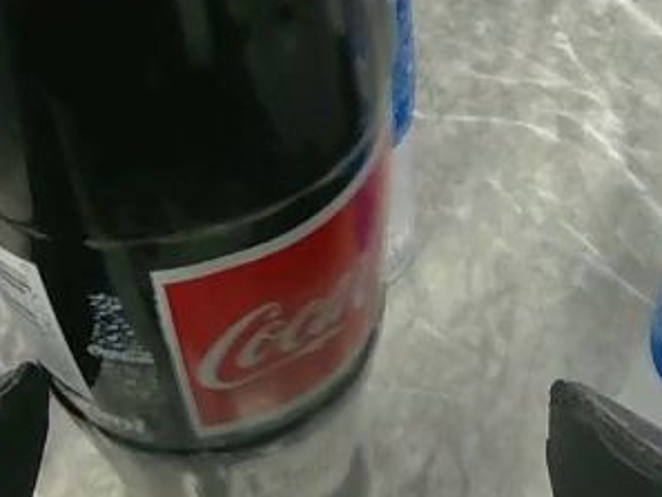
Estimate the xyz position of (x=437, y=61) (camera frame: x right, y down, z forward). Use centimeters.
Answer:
(6.3, -11.1, 52.3)

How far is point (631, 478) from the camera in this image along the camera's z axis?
4.15 inches

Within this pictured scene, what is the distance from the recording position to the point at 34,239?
0.102 m

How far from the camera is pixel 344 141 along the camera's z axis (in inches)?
4.12

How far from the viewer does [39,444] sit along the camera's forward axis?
0.483 feet

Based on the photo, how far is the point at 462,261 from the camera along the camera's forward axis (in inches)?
17.33

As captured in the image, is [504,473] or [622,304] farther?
[622,304]

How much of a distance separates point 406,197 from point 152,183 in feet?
1.193

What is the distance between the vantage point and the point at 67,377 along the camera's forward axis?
0.131 meters

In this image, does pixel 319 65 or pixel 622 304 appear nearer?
pixel 319 65

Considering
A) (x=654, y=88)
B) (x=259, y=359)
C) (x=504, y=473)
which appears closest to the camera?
(x=259, y=359)

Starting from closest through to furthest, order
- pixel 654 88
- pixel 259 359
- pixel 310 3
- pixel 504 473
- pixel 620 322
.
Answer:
1. pixel 310 3
2. pixel 259 359
3. pixel 504 473
4. pixel 620 322
5. pixel 654 88

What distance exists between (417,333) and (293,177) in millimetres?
324

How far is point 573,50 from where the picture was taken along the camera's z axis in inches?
20.51

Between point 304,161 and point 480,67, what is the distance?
1.434 ft

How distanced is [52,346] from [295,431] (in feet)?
0.143

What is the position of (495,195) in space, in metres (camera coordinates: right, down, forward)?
(0.087, -0.028, 0.462)

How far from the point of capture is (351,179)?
110 millimetres

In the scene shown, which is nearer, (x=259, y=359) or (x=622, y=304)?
(x=259, y=359)

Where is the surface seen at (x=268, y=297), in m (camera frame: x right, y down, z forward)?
(-0.008, 0.006, 0.114)

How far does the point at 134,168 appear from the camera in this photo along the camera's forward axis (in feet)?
0.307

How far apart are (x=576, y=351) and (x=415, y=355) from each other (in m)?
0.075

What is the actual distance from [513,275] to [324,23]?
350 mm
